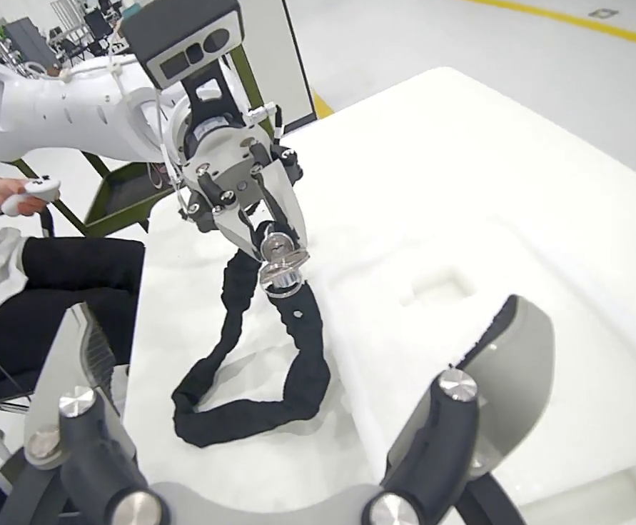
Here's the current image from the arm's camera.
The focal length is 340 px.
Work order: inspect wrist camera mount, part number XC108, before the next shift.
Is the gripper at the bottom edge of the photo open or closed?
The gripper is open, with its two fingers spread wide apart.
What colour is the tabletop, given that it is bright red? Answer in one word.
White
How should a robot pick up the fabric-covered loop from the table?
It should grip the sleeve firmly and lift slowly, as the loop may bend and its heavier metal end may swing.
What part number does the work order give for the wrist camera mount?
The work order gives the part number as XC108.
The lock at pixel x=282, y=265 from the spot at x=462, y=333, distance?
Approximately 6.0 in.
